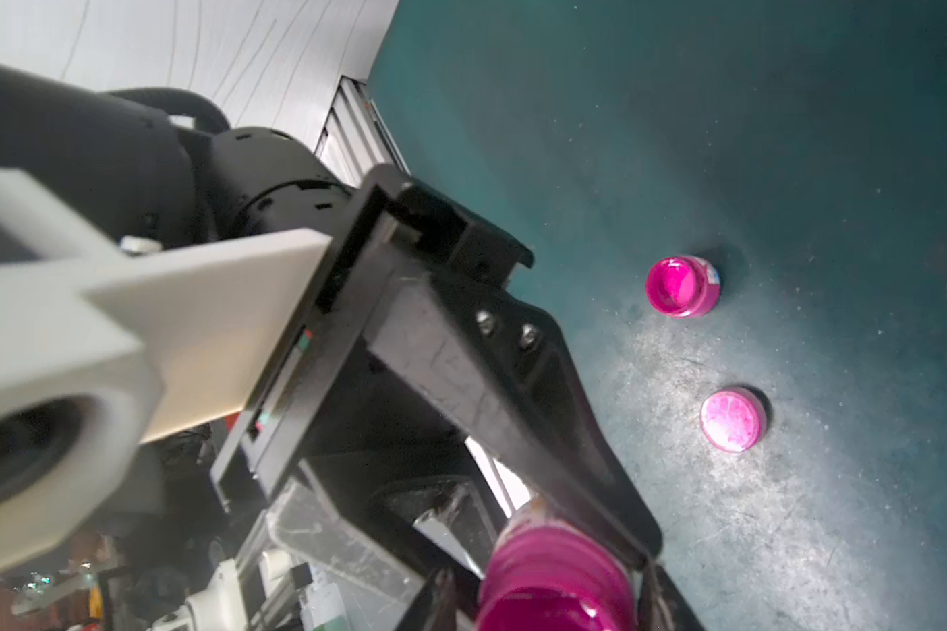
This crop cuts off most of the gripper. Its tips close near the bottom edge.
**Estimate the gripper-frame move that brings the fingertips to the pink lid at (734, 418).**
0.109 m right / 0.066 m down / 0.148 m forward

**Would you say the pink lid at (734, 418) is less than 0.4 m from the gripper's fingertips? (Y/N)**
Y

